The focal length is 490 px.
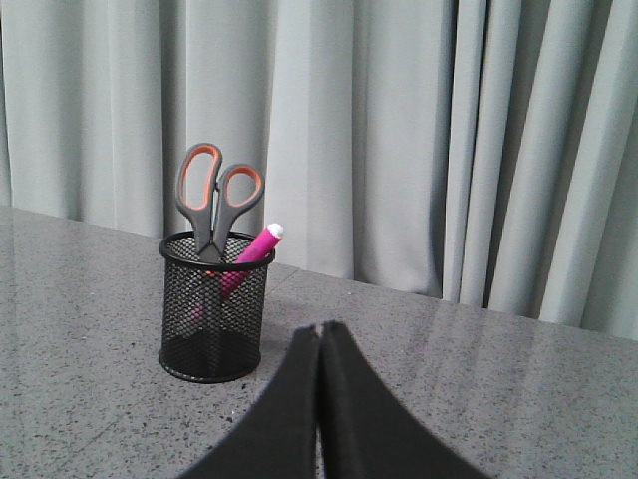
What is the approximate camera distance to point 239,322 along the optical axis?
37.8 cm

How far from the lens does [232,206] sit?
1.410 ft

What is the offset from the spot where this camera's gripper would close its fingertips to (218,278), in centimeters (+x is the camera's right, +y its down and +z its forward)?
(-7.7, 0.4, 24.0)

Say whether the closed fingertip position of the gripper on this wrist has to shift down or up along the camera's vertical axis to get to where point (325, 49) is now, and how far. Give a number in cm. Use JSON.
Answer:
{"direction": "up", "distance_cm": 24.0}

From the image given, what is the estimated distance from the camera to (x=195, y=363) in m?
0.375

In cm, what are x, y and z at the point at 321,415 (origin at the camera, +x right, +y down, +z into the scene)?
(0.0, 3.3, 8.8)

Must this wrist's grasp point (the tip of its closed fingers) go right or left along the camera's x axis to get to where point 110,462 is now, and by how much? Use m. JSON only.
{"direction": "left", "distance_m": 0.124}

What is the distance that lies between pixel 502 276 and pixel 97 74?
630mm

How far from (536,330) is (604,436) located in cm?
18.2

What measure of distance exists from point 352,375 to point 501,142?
1.738 ft

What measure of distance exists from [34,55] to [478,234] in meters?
0.652

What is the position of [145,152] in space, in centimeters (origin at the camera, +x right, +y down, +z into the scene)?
(-24.6, -10.7, 67.9)

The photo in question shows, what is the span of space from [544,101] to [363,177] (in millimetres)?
226

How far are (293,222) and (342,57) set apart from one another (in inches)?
8.33

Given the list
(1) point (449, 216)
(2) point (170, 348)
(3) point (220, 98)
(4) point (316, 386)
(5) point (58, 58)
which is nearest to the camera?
(4) point (316, 386)

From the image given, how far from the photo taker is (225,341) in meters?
0.376

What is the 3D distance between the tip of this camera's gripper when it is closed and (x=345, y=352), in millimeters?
23

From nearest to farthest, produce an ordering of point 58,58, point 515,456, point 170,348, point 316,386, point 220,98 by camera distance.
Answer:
1. point 316,386
2. point 515,456
3. point 170,348
4. point 220,98
5. point 58,58

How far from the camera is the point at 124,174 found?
2.268 feet

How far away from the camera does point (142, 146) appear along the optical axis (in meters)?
0.676

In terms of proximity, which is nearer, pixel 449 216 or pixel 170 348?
pixel 170 348

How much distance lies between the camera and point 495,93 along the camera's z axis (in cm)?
54.3

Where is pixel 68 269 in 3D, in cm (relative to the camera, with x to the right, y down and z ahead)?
(-28.5, 4.5, 55.2)

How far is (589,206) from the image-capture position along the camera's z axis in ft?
1.770

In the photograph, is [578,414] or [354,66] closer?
[578,414]

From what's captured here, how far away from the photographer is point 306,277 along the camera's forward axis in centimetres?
61.7

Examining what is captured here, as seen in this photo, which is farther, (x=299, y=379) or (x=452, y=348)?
(x=452, y=348)
